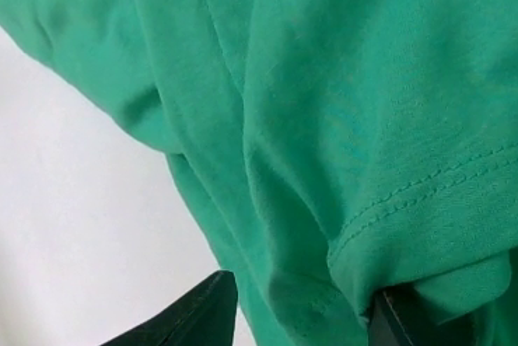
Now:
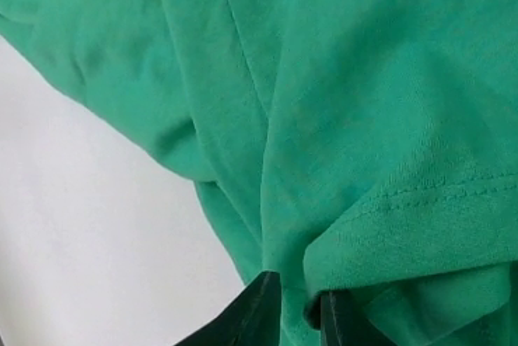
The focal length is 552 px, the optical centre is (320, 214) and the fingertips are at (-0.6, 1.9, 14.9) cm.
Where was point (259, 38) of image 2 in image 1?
out of view
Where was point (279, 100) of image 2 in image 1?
[252, 68]
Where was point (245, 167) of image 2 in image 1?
[213, 140]
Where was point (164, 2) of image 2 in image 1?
out of view
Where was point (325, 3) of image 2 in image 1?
out of view
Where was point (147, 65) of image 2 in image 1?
[112, 26]
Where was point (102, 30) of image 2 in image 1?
out of view
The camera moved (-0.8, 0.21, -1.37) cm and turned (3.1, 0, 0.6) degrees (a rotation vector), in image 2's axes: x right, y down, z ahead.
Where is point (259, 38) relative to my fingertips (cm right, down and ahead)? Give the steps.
In image 1: out of view, so can't triangulate
Depth by eye ≈ 17.6 cm
Right of the camera = (x - centre x) * depth / focal length = (259 - 320) * 17.6 / 552 = -1.9 cm
Down from the camera = (y - centre y) * depth / focal length = (38 - 214) * 17.6 / 552 = -5.6 cm
Offset = (right, down, depth) - fingertips = (-1.9, -5.6, 17.6) - (-0.6, 1.9, 14.9) = (-1.3, -7.5, 2.7) cm
Between the fingers? no
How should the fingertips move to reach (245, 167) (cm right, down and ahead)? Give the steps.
In image 1: (213, 140)
Lens distortion: small
Corrected for the turn = (213, 140) rotated by (-3.1, 0, -0.6) degrees = (213, 171)
Disparity in x = 213 - 245 = -32 px
Pixels from centre = 213 - 320 = -107 px
Depth = (focal length * move right - pixels from centre * move ahead) / disparity = (552 * (-0.8) - (-107) * (-1.37)) / (-32) = (-441.6 - 146.59) / (-32) = -588.19 / (-32) = 18.4 cm
Right of the camera = (x - centre x) * depth / focal length = (245 - 320) * 18.4 / 552 = -2.5 cm
Down from the camera = (y - centre y) * depth / focal length = (167 - 214) * 18.4 / 552 = -1.6 cm
Offset = (right, down, depth) - fingertips = (-2.5, -1.6, 18.4) - (-0.6, 1.9, 14.9) = (-1.9, -3.5, 3.5) cm
Between the fingers? no
